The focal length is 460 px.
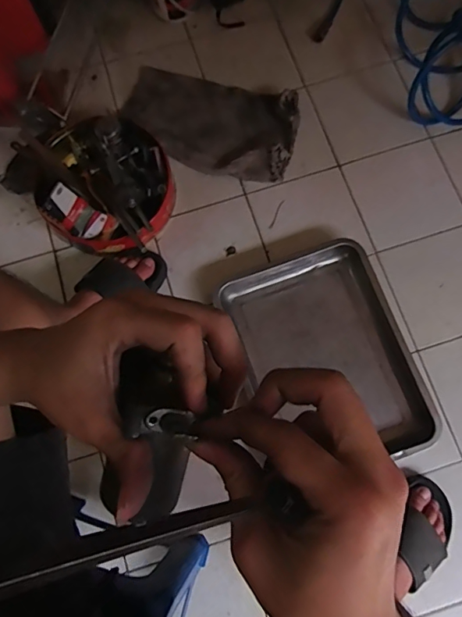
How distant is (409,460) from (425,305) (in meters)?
0.282

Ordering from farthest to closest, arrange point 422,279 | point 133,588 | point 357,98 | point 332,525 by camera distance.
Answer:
point 357,98
point 422,279
point 133,588
point 332,525

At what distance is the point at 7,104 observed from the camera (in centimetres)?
91.9

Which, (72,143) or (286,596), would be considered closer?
(286,596)

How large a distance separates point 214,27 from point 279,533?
42.33 inches

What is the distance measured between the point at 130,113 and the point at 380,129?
51.5cm

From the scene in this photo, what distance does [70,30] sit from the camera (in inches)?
37.33

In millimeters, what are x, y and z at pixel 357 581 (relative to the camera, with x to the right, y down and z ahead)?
(53, 115, 195)

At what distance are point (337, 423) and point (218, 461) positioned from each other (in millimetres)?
65

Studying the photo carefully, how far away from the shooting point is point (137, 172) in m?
0.874

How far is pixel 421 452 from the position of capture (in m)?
0.754

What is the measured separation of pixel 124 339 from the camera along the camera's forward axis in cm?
23.5

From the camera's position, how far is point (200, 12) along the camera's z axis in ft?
3.304

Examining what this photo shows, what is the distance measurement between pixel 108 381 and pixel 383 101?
943mm

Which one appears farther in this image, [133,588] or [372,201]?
[372,201]

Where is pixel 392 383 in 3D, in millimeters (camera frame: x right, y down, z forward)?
(280, 131, 800)

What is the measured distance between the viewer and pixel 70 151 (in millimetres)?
928

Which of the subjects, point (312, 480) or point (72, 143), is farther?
point (72, 143)

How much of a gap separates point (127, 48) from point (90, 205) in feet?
1.405

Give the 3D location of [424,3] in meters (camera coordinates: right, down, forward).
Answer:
(0.431, -0.678, 1.025)

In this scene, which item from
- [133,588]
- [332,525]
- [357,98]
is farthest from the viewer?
[357,98]

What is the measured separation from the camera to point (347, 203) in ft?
2.950

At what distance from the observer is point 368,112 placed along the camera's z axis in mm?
958
